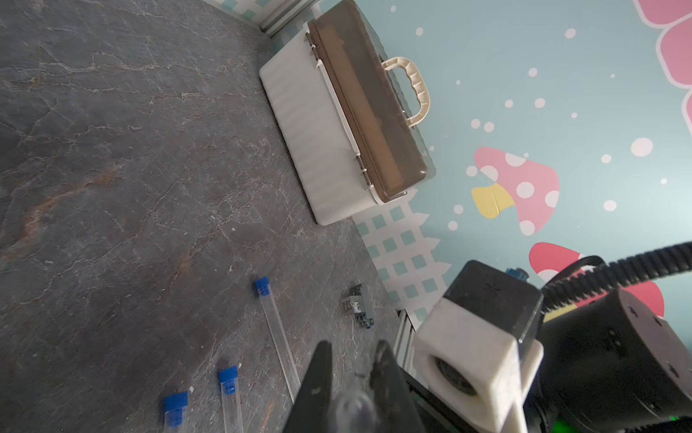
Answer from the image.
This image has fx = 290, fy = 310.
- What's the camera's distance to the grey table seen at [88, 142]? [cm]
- 25.4 centimetres
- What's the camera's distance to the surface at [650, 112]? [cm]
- 48.3 centimetres
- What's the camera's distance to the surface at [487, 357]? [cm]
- 10.0 centimetres
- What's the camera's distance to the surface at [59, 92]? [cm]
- 24.7 centimetres
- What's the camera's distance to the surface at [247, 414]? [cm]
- 29.9 centimetres
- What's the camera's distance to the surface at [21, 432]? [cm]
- 17.8 centimetres
